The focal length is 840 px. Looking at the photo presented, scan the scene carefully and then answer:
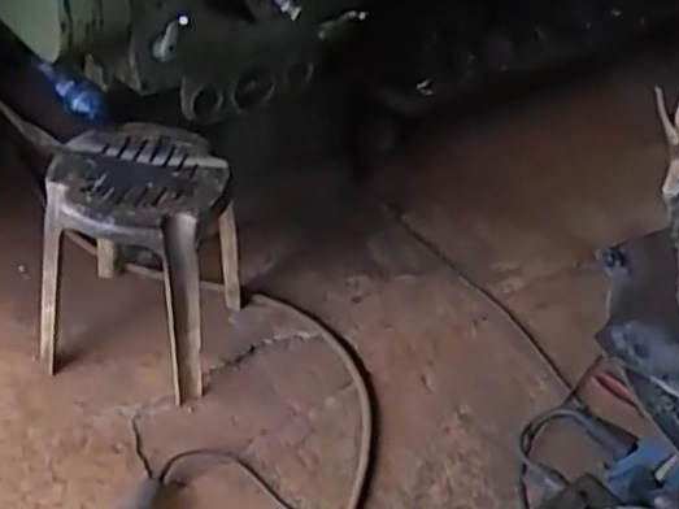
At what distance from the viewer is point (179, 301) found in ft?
4.95

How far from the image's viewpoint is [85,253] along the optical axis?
1.93 metres

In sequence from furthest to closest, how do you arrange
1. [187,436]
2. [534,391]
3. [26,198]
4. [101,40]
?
[26,198]
[534,391]
[187,436]
[101,40]

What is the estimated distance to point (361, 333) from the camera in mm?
1901

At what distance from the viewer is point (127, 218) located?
1.44m

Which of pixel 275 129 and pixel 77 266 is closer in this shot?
pixel 77 266

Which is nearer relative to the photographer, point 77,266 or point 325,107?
point 77,266

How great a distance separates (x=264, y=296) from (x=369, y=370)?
30.4cm

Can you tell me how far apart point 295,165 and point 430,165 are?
0.38 m

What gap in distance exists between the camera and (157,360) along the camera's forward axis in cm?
175.1

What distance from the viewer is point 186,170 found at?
156.4 centimetres

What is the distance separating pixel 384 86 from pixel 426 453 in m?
1.00

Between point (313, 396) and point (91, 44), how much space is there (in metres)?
0.83

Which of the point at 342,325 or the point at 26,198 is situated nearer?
the point at 342,325

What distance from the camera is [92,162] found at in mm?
1549

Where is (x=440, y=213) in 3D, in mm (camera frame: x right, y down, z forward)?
(281, -114, 2326)

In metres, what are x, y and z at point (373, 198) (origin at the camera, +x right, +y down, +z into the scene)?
(0.093, -0.156, 2.305)

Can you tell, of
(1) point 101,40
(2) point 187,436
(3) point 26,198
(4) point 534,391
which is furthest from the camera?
(3) point 26,198

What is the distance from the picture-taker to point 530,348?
192.4 cm

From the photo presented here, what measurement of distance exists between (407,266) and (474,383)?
0.37 m

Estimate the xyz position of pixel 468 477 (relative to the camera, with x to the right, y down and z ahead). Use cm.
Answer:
(25.2, 43.7, 164.1)

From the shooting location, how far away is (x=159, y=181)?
1.56 metres

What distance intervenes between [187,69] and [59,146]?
0.964 ft
